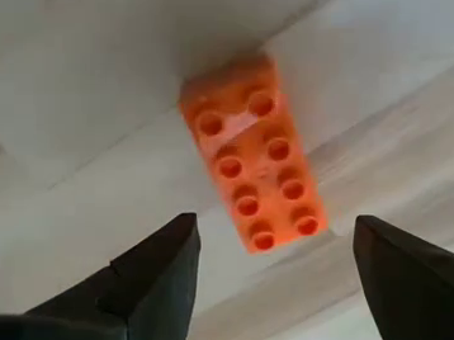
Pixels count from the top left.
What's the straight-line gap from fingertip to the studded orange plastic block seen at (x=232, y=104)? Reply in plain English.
The studded orange plastic block seen at (x=232, y=104) sits 0.041 m from the gripper's fingertips.
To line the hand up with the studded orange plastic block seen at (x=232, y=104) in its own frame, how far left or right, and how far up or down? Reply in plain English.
In the gripper's own frame, pointing the fingers straight at the studded orange plastic block seen at (x=232, y=104) calls for a shift of 0.014 m to the left and 0.029 m up.
